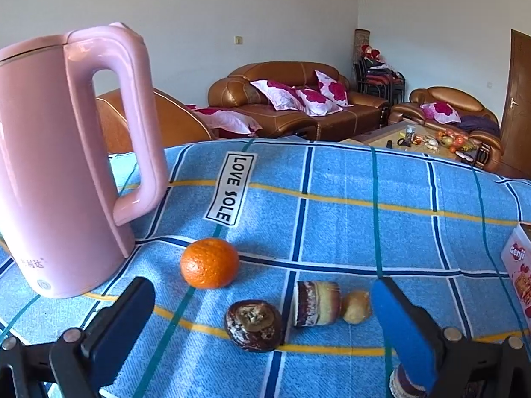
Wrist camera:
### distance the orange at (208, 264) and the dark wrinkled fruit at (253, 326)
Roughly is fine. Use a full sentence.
The Euclidean distance from the orange at (208, 264) to the dark wrinkled fruit at (253, 326) measures 58 mm.

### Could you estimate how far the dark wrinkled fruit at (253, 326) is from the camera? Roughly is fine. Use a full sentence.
The camera's distance to the dark wrinkled fruit at (253, 326) comes out to 155 mm.

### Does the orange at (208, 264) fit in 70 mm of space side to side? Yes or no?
yes

